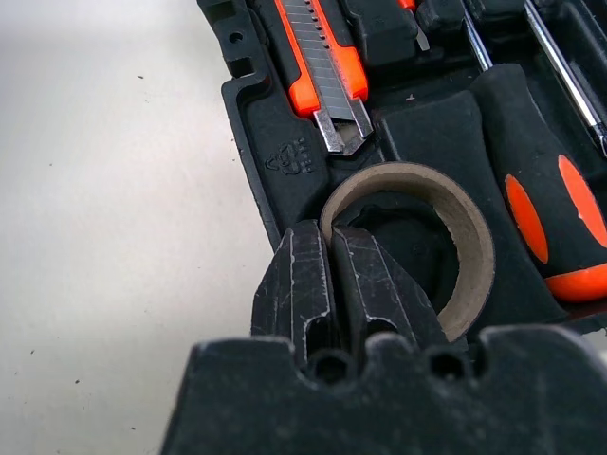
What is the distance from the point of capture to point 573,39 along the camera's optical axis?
14.6 centimetres

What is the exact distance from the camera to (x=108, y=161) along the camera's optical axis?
0.515 feet

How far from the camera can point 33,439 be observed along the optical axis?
0.127 meters

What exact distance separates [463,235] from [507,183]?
0.091 feet

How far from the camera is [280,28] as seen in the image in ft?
0.478

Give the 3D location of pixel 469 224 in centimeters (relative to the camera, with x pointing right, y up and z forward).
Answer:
(5.4, 0.1, 11.8)

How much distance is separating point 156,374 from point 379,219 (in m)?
0.097

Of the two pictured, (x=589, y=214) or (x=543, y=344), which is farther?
(x=589, y=214)

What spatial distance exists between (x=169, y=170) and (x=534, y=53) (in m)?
0.156

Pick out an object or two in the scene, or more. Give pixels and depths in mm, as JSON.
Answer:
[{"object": "small grey tape roll", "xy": [417, 242], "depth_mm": 129}]

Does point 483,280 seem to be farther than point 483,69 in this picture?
No

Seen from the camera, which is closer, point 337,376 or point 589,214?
point 337,376

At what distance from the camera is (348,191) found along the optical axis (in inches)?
4.68

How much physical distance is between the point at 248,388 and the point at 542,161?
0.125m

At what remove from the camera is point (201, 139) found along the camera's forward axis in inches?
6.27

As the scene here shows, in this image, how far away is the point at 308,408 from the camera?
0.167 ft

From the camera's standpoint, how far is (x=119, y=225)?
0.149 m

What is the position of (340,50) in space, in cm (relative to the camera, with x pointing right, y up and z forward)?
(1.6, 6.7, 14.3)
